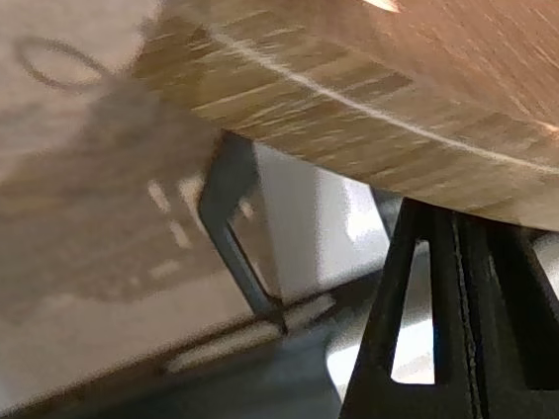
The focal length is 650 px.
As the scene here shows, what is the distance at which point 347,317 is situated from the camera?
0.802ft

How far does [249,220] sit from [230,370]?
0.997ft

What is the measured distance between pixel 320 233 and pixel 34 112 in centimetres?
40.9

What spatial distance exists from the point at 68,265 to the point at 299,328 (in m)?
0.673

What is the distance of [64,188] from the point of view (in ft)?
2.664

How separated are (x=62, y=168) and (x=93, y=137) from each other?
5.5 cm

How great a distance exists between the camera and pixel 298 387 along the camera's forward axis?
244 mm

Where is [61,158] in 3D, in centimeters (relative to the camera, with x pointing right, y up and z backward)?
(-23.9, 5.8, -79.2)

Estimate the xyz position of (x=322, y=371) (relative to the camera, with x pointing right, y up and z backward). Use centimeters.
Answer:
(1.7, -6.0, -24.0)

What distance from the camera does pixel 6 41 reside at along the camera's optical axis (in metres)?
0.726

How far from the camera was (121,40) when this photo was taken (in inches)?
28.31

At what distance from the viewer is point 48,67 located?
0.738 meters

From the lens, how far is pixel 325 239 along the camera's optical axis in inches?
20.06

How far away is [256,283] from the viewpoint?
22.61 inches

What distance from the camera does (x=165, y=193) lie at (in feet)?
2.663

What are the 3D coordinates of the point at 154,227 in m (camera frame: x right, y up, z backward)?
(-0.146, -0.022, -0.837)

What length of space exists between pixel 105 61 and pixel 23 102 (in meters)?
0.102
